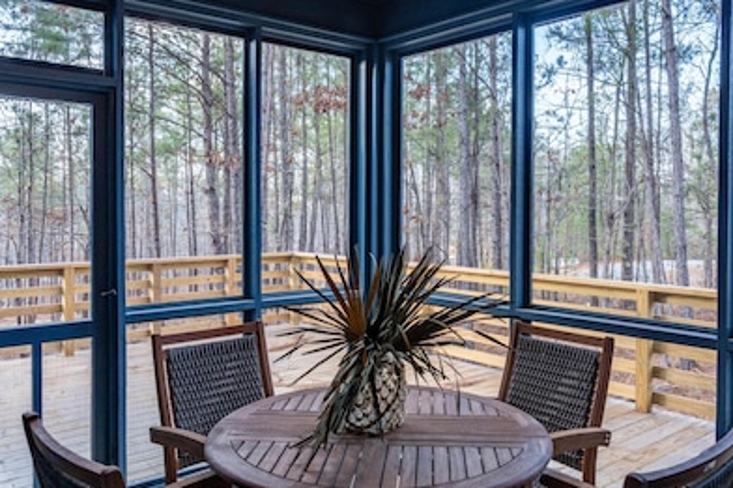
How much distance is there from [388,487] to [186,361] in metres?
1.27

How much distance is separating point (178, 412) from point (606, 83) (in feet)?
8.10

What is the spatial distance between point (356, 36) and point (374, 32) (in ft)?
0.54

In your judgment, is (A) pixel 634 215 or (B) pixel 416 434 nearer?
(B) pixel 416 434

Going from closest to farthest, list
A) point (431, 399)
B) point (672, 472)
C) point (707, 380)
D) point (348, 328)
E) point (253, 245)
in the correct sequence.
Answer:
point (672, 472), point (348, 328), point (431, 399), point (707, 380), point (253, 245)

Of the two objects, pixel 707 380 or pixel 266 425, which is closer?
pixel 266 425

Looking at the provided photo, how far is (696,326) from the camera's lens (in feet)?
9.66

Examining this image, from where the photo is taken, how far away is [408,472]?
1831 millimetres

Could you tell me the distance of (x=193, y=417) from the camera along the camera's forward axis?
2.69 m

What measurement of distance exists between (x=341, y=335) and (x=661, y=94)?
2005mm

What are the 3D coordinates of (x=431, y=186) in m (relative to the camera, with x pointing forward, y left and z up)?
(4.34, -0.40, 0.35)

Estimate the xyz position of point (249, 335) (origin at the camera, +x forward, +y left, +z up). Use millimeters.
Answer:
(2987, 498, -395)

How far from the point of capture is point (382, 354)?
6.58ft

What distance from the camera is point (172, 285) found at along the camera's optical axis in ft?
12.3

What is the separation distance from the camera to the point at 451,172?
4.23 meters

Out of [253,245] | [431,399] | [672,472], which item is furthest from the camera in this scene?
[253,245]

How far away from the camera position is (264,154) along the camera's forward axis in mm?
4131

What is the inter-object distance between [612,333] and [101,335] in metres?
2.47

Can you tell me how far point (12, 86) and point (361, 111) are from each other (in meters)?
2.04

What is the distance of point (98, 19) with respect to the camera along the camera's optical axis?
3.52m

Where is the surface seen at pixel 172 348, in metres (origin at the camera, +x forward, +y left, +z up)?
(2.73, 0.75, -0.41)

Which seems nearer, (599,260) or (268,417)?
(268,417)

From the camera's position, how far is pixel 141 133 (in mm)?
3641
